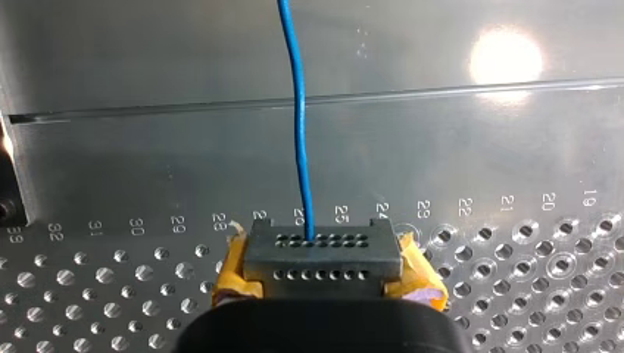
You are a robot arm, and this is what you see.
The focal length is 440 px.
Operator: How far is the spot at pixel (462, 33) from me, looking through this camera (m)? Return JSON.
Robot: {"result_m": 0.192}
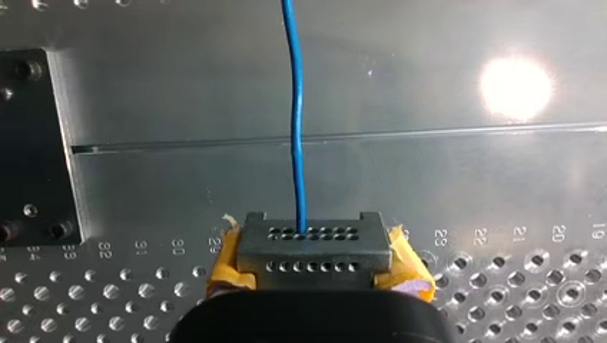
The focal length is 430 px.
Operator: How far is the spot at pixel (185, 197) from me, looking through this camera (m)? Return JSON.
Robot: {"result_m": 0.227}
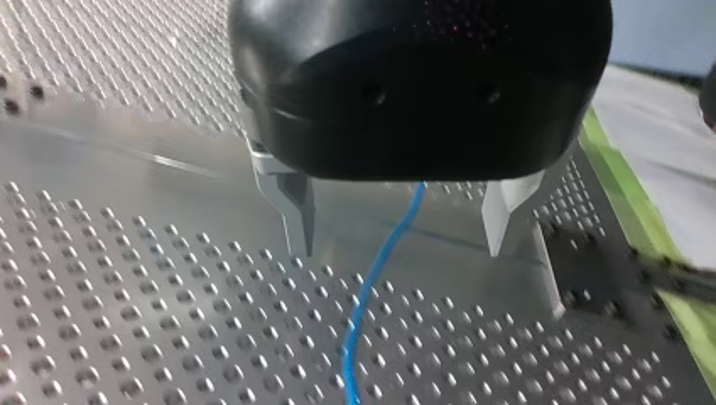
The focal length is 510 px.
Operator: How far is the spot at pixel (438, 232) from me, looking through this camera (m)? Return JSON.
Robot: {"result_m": 0.387}
